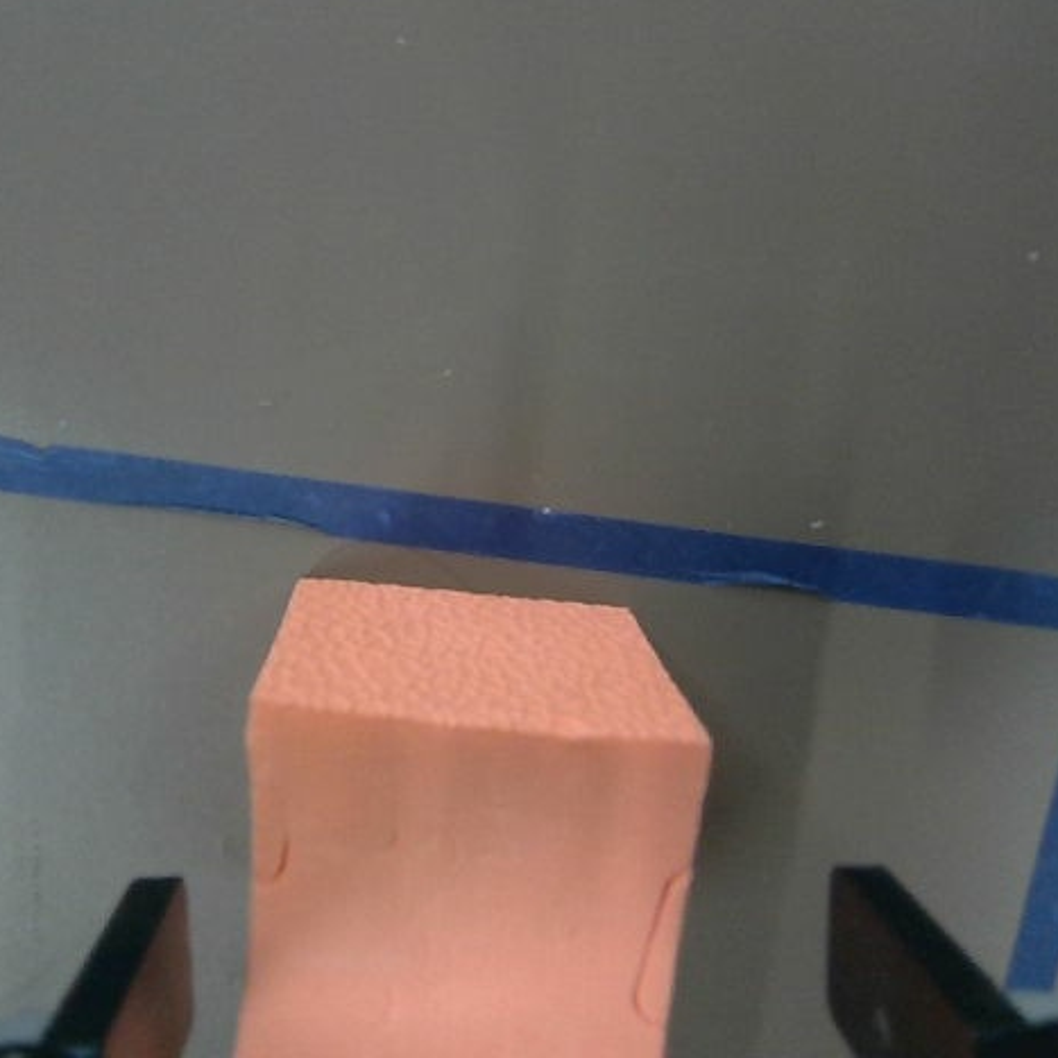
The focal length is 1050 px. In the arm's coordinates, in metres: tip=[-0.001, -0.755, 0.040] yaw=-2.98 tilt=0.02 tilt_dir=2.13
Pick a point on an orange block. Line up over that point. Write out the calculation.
Orange block: pixel (474, 807)
Going straight down, the gripper lands at: (502, 896)
Gap right in the image ≈ -0.005 m
Gap up in the image ≈ 0.025 m
Image right, in the arm's axes = (cos(yaw), sin(yaw)) = (cos(-2.98), sin(-2.98)) = (-0.987, -0.161)
Image up, in the arm's axes = (-sin(yaw), cos(yaw)) = (0.161, -0.987)
Move = gap right × image right + gap up × image up = -0.005 × (-0.987, -0.161) + 0.025 × (0.161, -0.987) = (0.009, -0.024) m
Goal = tip + move = (-0.001, -0.755) + (0.009, -0.024) = (0.008, -0.779) m
Distance to move = √(0.009² + (-0.024)²) = 0.026 m
Lined up before moving (within 0.02 m)? 0.026 ≥ 0.02, so no
